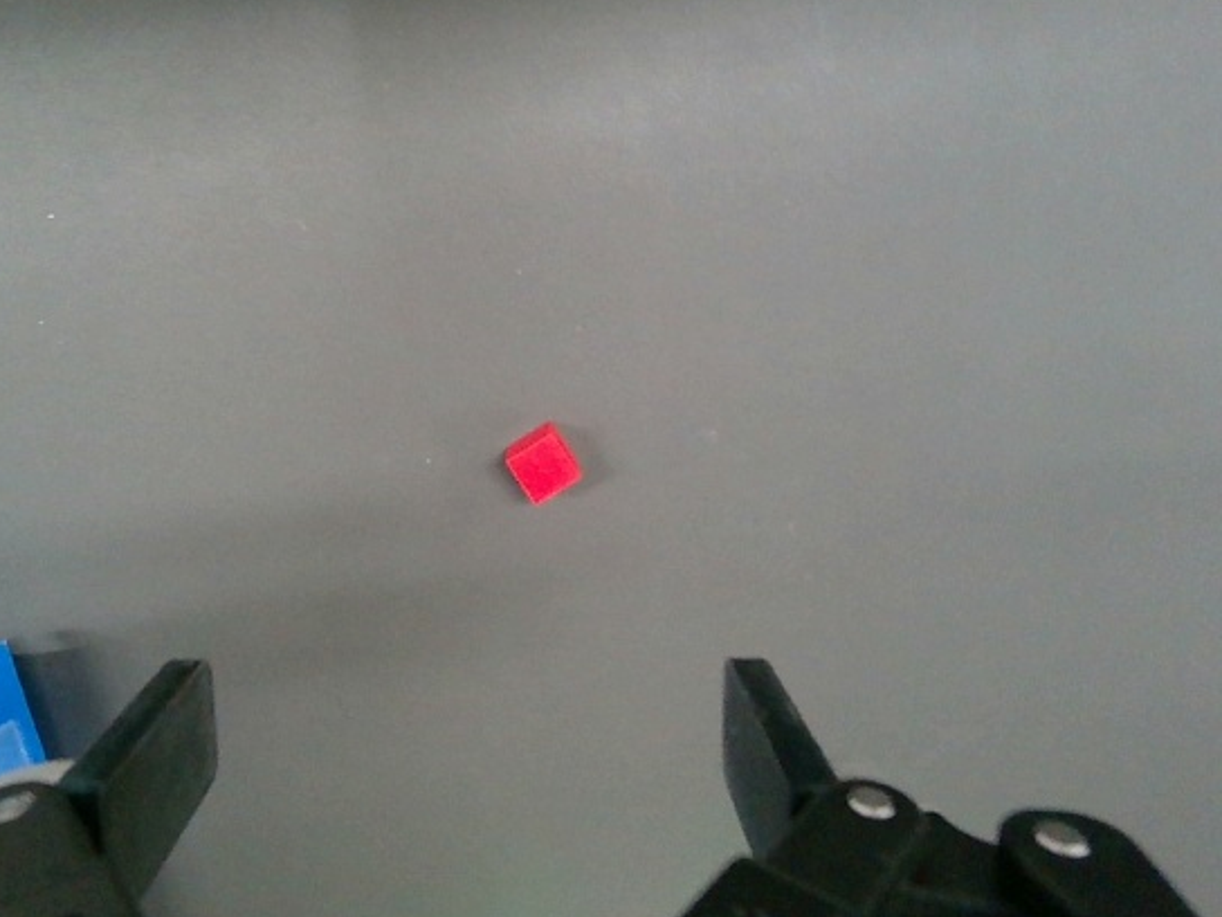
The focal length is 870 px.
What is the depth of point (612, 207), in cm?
55.5
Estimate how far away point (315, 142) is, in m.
0.55
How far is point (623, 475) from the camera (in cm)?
58.4
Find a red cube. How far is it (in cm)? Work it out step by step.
Position in the image: (540, 459)
Edge pixels: (526, 437), (558, 491)
Apparent size = √((558 − 526)² + (491 − 437)²) = 63 px
True size ≈ 4.0 cm
Depth = focal length × true size / apparent size = 870 × 4.0 / 63 = 55.2 cm
